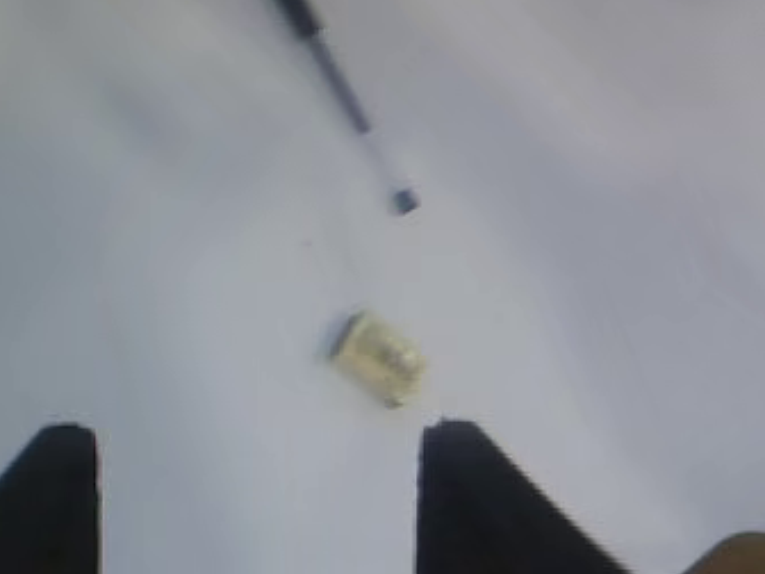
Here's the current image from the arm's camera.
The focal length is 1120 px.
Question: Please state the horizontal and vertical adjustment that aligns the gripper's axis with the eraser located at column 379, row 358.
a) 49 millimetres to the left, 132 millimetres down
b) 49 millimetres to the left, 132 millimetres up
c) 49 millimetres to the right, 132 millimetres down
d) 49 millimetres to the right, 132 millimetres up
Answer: c

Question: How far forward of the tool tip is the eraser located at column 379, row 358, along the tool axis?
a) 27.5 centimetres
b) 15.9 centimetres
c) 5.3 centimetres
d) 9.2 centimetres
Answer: a

